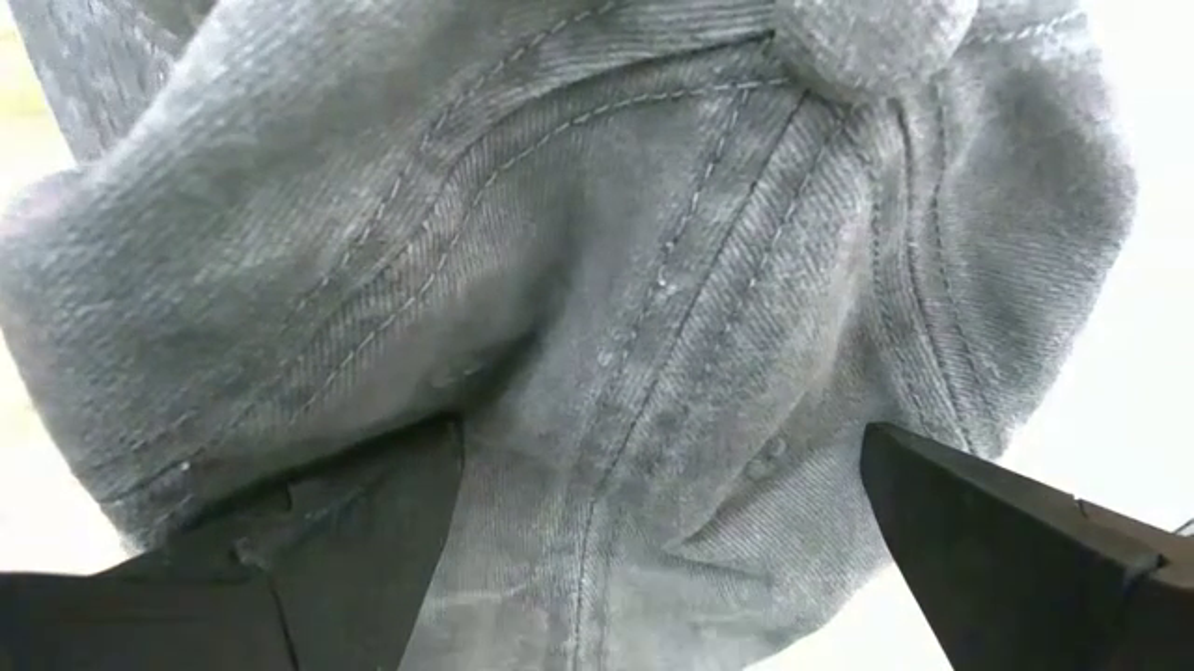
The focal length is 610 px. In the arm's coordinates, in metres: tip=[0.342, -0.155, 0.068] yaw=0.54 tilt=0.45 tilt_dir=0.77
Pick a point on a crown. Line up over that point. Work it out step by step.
Crown: at (635, 375)
Going straight down, the gripper lands at: (657, 446)
Error right in the image ≈ -0.008 m
Error up in the image ≈ 0.016 m
Image right, in the arm's axes = (cos(yaw), sin(yaw)) = (cos(0.54), sin(0.54)) = (0.858, 0.514)
Image up, in the arm's axes = (-sin(yaw), cos(yaw)) = (-0.514, 0.858)
Move = error right * image right + error up * image up = -0.008 * (0.858, 0.514) + 0.016 * (-0.514, 0.858) = (-0.015, 0.010) m
Goal = tip + move = (0.342, -0.155) + (-0.015, 0.010) = (0.327, -0.145) m
Distance to move = sqrt((-0.015)^2 + 0.010^2) = 0.018 m
Already lined up (within 0.02 m)? 0.018 < 0.02, so yes
